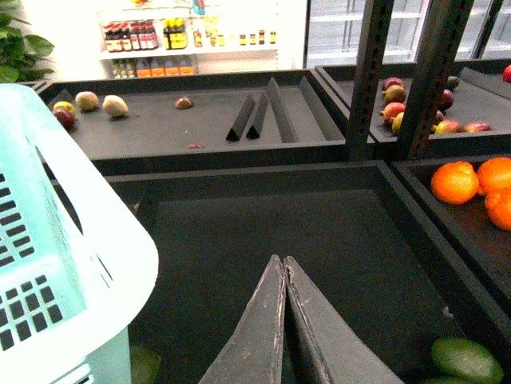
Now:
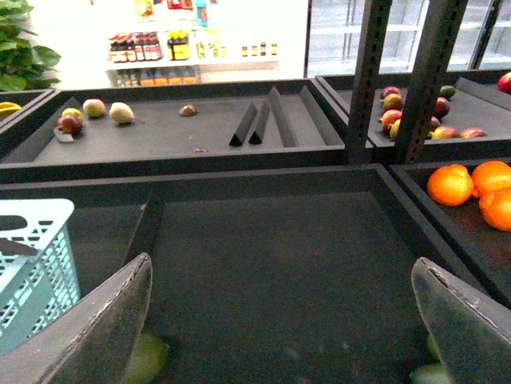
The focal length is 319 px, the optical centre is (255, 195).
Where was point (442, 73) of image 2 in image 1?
[449, 64]
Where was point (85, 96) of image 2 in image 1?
[78, 88]
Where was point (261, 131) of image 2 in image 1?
[259, 125]
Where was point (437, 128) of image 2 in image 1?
[441, 122]
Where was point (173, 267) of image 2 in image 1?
[168, 271]
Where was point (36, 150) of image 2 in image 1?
hidden
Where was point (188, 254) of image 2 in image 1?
[184, 257]
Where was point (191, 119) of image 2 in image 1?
[186, 112]
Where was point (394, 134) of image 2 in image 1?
[396, 127]
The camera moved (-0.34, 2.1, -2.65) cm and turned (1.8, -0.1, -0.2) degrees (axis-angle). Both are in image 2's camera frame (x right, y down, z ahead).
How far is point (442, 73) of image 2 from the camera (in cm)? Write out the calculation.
Match in image 1: (449, 64)
Lens distortion: small
Corrected for the turn = (449, 64) rotated by (-1.8, 0.1, 0.2) degrees = (448, 76)
Shift in x = 448 - 442 = 6 px, too small to triangulate
Depth: about 70.8 cm
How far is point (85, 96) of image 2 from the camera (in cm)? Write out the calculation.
Match in image 1: (78, 88)
Lens distortion: small
Corrected for the turn = (78, 88) rotated by (-1.8, 0.1, 0.2) degrees = (81, 99)
Shift in x = 81 - 85 = -4 px, too small to triangulate
Depth: about 148.2 cm
